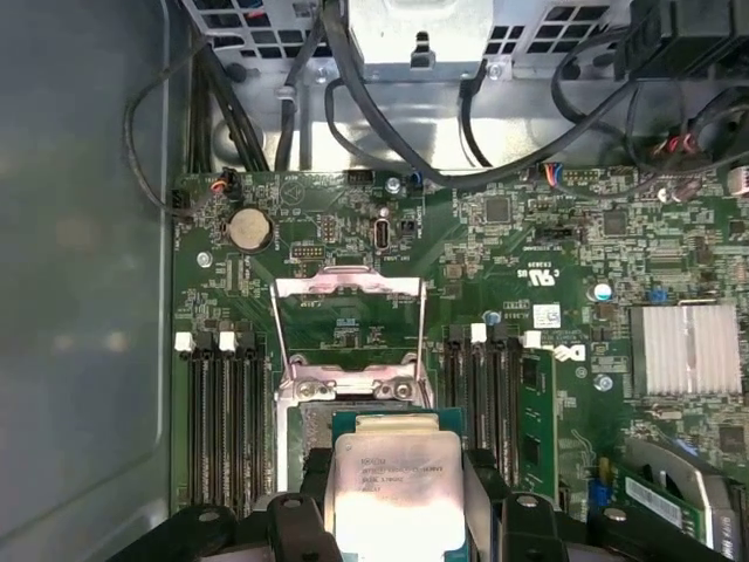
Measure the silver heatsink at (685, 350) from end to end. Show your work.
Real span ≈ 4.1 cm
Edge pixels: (684, 304), (687, 393)
Span in the image = √((687 - 684)² + (393 - 304)²) = 89 px
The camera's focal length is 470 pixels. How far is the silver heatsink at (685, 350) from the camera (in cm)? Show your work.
Depth = focal length × real span / span in the image = 470 × 4.1 / 89 = 21.7 cm
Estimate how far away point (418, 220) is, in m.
0.231
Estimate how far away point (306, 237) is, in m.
0.231
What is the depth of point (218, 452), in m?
0.223
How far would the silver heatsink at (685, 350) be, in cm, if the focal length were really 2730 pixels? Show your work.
Depth = focal length × real span / span in the image = 2730 × 4.1 / 89 = 125.8 cm
